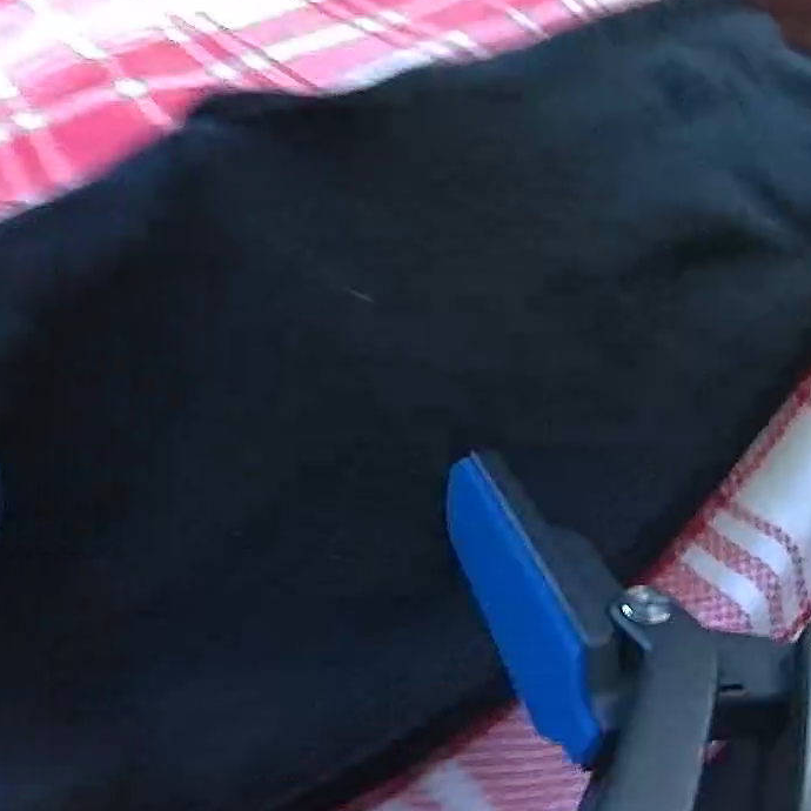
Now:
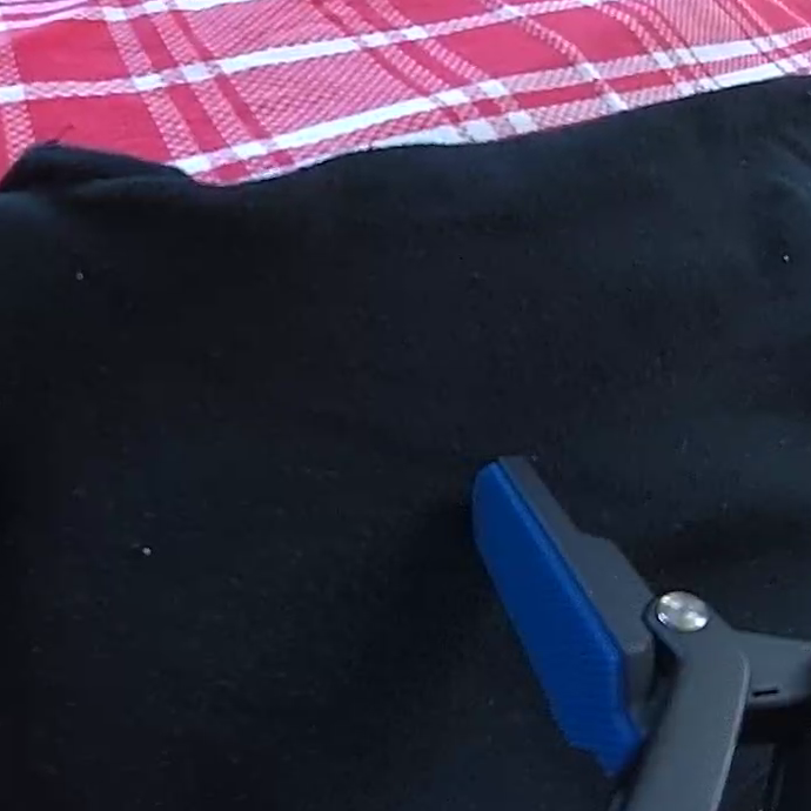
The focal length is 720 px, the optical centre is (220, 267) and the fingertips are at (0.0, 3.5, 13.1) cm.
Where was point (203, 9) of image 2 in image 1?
[241, 25]
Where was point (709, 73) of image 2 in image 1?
[604, 6]
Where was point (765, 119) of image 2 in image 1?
[658, 25]
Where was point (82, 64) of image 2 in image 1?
[172, 67]
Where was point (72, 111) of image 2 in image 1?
[181, 94]
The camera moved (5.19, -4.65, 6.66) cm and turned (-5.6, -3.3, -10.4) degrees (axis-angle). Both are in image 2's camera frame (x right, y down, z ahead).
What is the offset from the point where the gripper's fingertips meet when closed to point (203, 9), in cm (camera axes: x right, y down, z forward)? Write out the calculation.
In image 1: (241, 25)
Lens distortion: small
Corrected for the turn = (241, 25) rotated by (5.6, 3.3, 10.4) degrees = (336, -45)
Shift in x = 336 − 203 = 133 px
Pixels from centre = 336 − 220 = 116 px
Depth = (focal length × move right − pixels from centre × move ahead) / shift = (720 × 5.19 − 116 × 6.66) / 133 = (3736.8 − 772.56) / 133 = 2964.24 / 133 = 22.3 cm
Right of the camera ≈ -0.5 cm
Down from the camera ≈ -8.4 cm
Offset = (right, down, depth) − fingertips = (-0.5, -8.4, 22.3) − (0.0, 3.5, 13.1) = (-0.5, -11.9, 9.2) cm
Between the fingers? no
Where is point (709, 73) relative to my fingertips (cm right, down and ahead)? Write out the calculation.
In image 1: (604, 6)
Lens distortion: large, but it has little effect on this depth
Corrected for the turn = (604, 6) rotated by (5.6, 3.3, 10.4) degrees = (726, -3)
Shift in y = -3 − 73 = -76 px
Pixels from centre = -3 − 267 = -270 px
Depth = (focal length × move down − pixels from centre × move ahead) / shift = (720 × (-4.65) − (-270) × 6.66) / (-76) = (-3348 − (-1798.2)) / (-76) = -1549.8 / (-76) = 20.4 cm
Right of the camera ≈ 17.2 cm
Down from the camera ≈ -6.8 cm
Offset = (right, down, depth) − fingertips = (17.2, -6.8, 20.4) − (0.0, 3.5, 13.1) = (17.2, -10.3, 7.3) cm
Between the fingers? no
